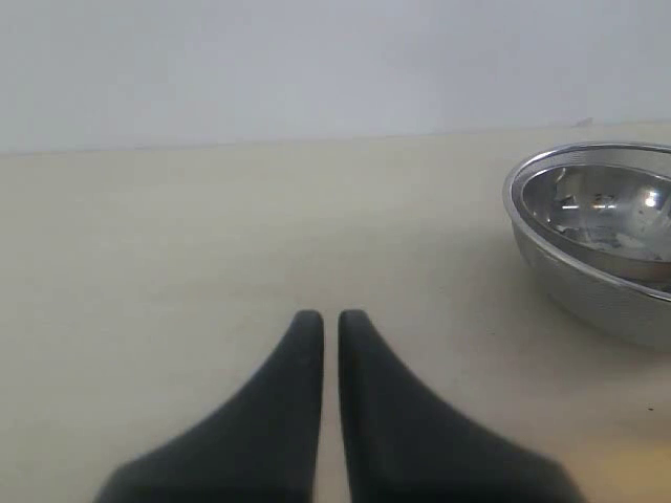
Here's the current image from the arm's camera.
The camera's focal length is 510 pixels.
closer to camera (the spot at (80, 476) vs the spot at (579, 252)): The spot at (80, 476).
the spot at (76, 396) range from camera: 12.8 inches.
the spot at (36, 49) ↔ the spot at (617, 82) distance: 27.4 inches.
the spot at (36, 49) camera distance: 23.2 inches.
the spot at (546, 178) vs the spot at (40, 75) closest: The spot at (546, 178).
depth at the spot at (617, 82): 25.8 inches.
